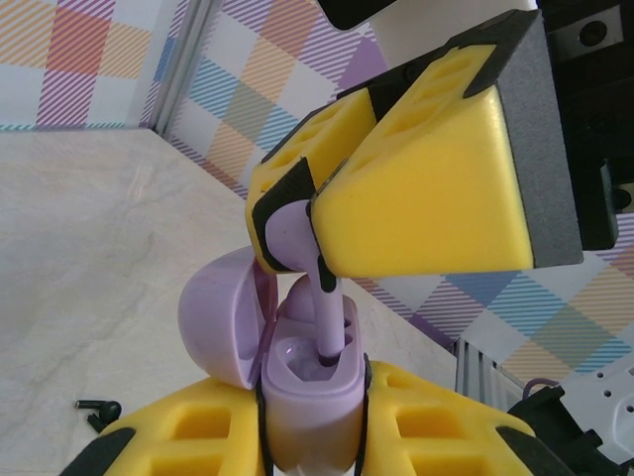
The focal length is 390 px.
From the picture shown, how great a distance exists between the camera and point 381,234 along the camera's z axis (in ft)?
0.23

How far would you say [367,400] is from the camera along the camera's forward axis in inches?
2.84

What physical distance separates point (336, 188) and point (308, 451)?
4.7cm

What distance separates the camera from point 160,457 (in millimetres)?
54

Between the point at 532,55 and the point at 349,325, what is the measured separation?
6.7 cm

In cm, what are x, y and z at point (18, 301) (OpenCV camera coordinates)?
(-25.8, 5.5, 33.9)

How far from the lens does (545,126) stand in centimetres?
7.8

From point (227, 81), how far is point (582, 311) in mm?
757

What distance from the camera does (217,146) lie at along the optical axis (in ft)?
2.64

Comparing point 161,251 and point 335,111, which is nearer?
point 335,111

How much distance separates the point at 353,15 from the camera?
0.13m

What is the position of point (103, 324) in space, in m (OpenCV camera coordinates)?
(-0.196, 0.081, 0.365)

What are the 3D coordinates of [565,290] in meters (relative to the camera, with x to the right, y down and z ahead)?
(0.418, 0.083, 0.635)

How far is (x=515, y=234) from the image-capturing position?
68 mm

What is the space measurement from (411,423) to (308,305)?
3.3 centimetres

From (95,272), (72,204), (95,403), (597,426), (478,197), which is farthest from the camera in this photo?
(72,204)

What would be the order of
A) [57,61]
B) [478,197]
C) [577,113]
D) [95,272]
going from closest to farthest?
[478,197] → [577,113] → [95,272] → [57,61]

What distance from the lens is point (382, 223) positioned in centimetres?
6.8

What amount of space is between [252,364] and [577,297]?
0.72 meters

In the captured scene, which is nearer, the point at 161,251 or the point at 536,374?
the point at 161,251

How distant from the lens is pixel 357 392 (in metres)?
0.07

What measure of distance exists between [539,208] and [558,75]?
0.201 feet
